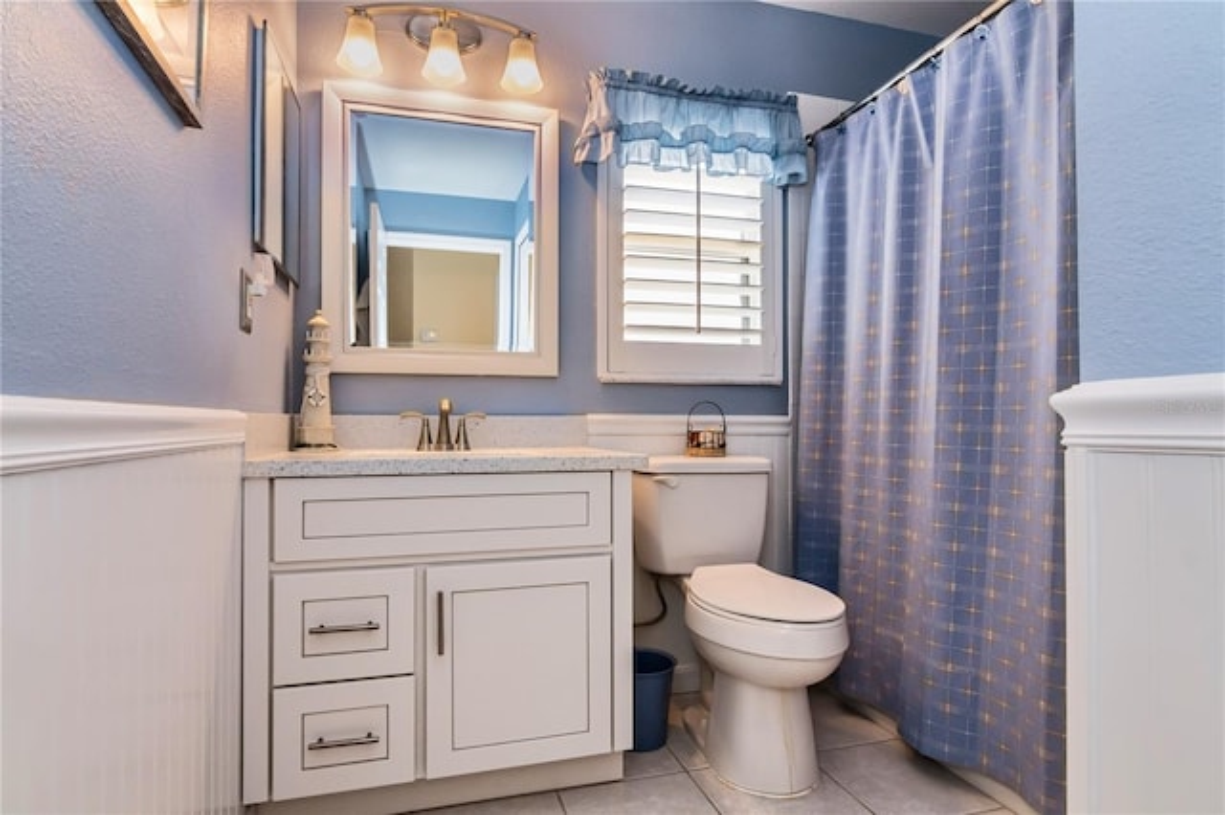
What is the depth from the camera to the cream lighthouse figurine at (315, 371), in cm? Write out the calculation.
Opposite edges: (317, 309), (316, 448)
Physical size across the view ≈ 37.6 cm
Size in the image = sqrt((317 - 316)^2 + (448 - 309)^2) = 139 px
Focal length ≈ 660 px
Distance = focal length * physical size / size in the image = 660 * 37.6 / 139 = 178.5 cm
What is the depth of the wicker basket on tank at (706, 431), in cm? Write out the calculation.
Opposite edges: (706, 399), (706, 456)
Physical size across the view ≈ 18.6 cm
Size in the image = 456 - 399 = 57 px
Distance = focal length * physical size / size in the image = 660 * 18.6 / 57 = 215.4 cm
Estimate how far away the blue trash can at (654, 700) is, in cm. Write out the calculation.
Opposite edges: (654, 649), (653, 751)
Physical size across the view ≈ 28.0 cm
Size in the image = sqrt((654 - 653)^2 + (751 - 649)^2) = 102 px
Distance = focal length * physical size / size in the image = 660 * 28.0 / 102 = 181.2 cm
